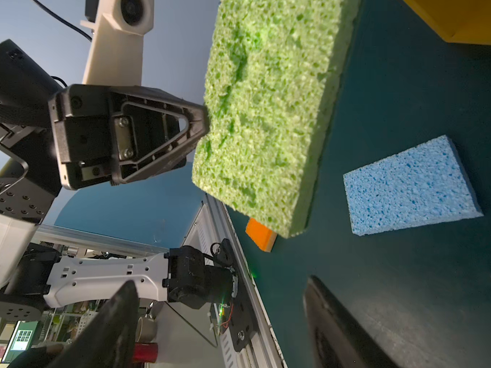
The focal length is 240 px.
A tight bounding box around the blue sponge at (x=412, y=190) must grow to also include the orange sponge at (x=263, y=236). Which side edge has to be pushed outward, the right or left one? left
Annotating this image, I draw a line starting at the gripper and ending at the orange sponge at (x=263, y=236). Does it head left or right? right
Suppose the blue sponge at (x=412, y=190) and the orange sponge at (x=263, y=236) traded spots. Would the blue sponge at (x=412, y=190) then be farther from the camera than the orange sponge at (x=263, y=236)? yes
Sideways bump of the blue sponge at (x=412, y=190) with the gripper: trailing edge is left or right, camera view? left
